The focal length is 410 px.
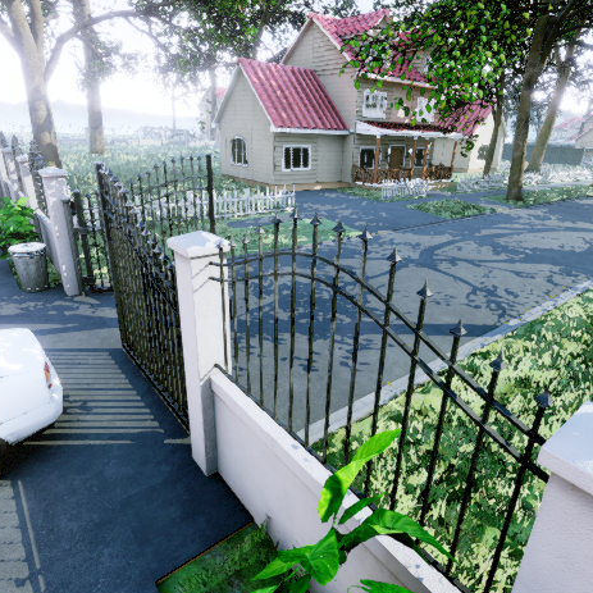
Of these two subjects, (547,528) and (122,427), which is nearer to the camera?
(547,528)

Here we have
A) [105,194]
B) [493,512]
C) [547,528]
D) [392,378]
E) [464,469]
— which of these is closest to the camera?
[547,528]

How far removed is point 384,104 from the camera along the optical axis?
24397mm

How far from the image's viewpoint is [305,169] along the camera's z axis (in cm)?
2345

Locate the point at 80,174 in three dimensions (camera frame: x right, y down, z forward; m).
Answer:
(-12.50, -7.09, 24.44)

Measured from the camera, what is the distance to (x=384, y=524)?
1.92m

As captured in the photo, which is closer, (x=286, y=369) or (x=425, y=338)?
(x=425, y=338)

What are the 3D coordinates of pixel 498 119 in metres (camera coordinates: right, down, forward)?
(14.55, -12.68, 28.59)

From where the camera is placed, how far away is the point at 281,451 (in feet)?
10.5

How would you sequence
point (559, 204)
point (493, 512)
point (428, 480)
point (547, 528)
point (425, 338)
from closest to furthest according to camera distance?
point (547, 528) < point (425, 338) < point (428, 480) < point (493, 512) < point (559, 204)

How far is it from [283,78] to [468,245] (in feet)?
50.7

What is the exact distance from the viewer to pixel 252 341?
7.31 metres

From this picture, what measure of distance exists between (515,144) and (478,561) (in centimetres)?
2499

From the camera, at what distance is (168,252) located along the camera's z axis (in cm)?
1193

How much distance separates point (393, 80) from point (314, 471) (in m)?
25.4

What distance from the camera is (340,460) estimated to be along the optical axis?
15.3ft

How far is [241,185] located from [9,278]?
1544cm

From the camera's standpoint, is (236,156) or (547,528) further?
(236,156)

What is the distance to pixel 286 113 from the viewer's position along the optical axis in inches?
859

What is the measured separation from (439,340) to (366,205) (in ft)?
45.1

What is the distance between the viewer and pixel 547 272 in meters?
11.4

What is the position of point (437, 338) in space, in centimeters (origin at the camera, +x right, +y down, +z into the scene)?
(265, 79, 756)

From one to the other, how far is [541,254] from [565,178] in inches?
1139
